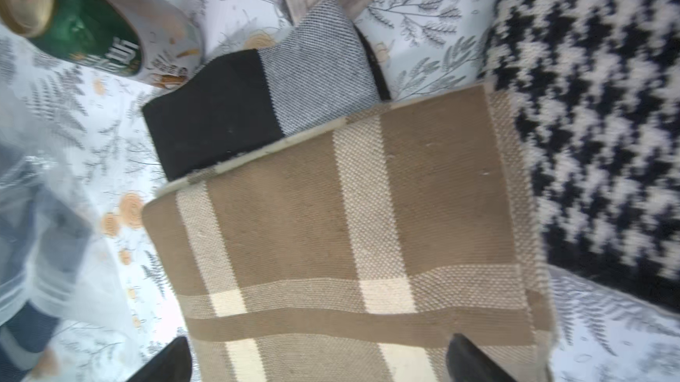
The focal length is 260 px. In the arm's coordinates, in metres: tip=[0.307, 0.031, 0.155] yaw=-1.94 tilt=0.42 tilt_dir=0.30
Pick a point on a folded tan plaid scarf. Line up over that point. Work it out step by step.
Folded tan plaid scarf: at (343, 247)
Spot straight below the gripper: (348, 266)
Offset right in the image ≈ -0.004 m
Offset up in the image ≈ 0.011 m
Image right, in the arm's axes = (cos(yaw), sin(yaw)) = (cos(-1.94), sin(-1.94)) = (-0.361, -0.933)
Image up, in the arm's axes = (-sin(yaw), cos(yaw)) = (0.933, -0.361)
Move = offset right · image right + offset up · image up = -0.004 · (-0.361, -0.933) + 0.011 · (0.933, -0.361) = (0.012, 0.000) m
New position = tip + move = (0.307, 0.031) + (0.012, 0.000) = (0.319, 0.031) m
Distance to move = √(0.012² + 0.000²) = 0.012 m
Already lined up (within 0.02 m)? 0.012 < 0.02, so yes
